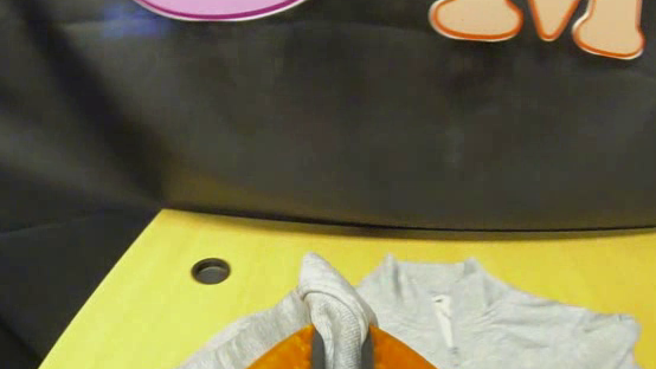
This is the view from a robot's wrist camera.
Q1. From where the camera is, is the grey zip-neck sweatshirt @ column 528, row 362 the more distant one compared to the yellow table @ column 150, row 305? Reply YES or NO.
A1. NO

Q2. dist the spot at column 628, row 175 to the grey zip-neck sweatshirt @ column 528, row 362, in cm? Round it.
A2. Straight line: 36 centimeters.

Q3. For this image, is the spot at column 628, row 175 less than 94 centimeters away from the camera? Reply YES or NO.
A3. YES

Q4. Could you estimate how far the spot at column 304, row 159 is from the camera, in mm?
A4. Estimated at 489 millimeters.

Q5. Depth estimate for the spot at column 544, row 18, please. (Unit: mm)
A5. About 353 millimeters.

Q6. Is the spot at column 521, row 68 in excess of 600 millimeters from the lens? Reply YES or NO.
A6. NO

